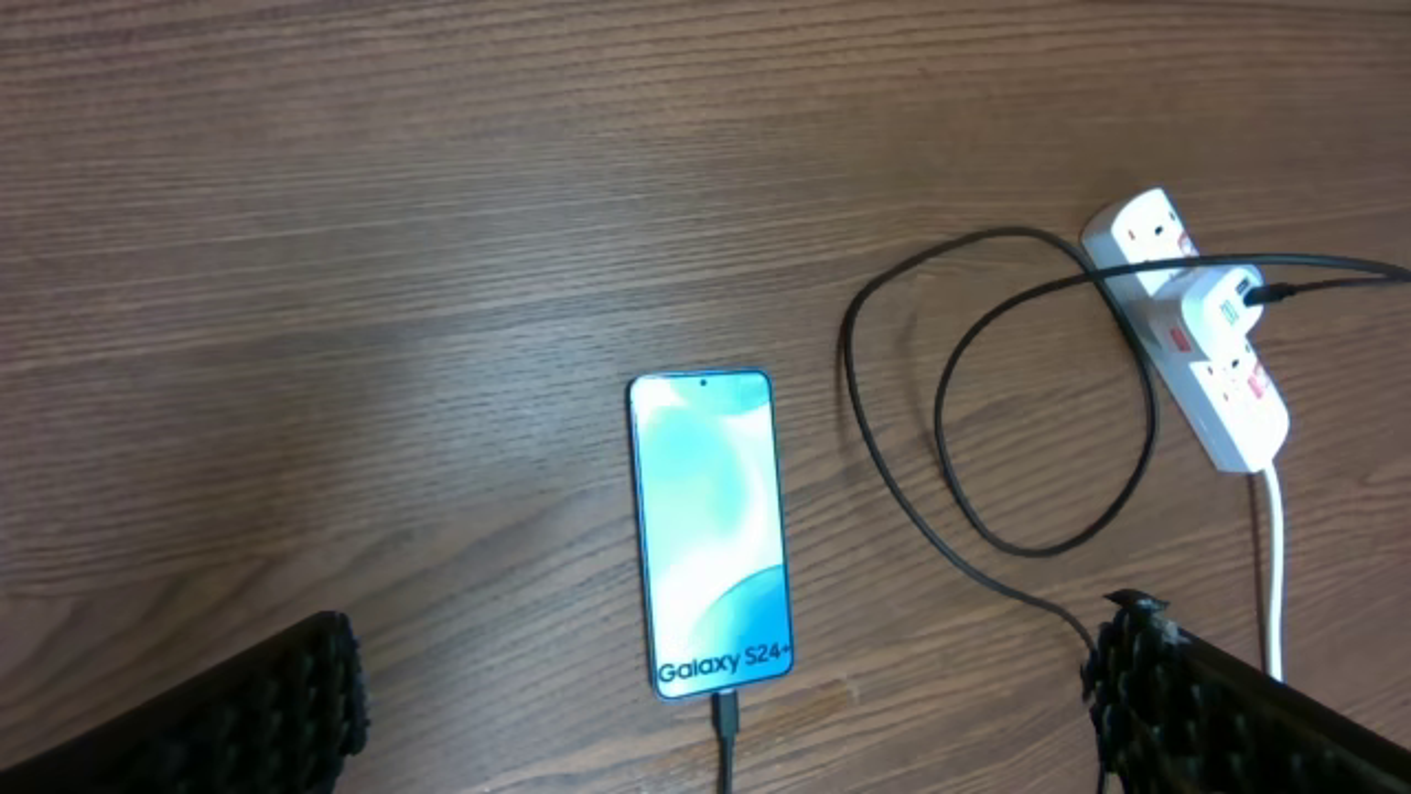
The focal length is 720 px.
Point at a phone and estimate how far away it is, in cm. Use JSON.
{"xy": [702, 411], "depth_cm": 35.9}
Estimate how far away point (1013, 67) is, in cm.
45.8
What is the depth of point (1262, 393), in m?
0.487
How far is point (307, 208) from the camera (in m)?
0.310
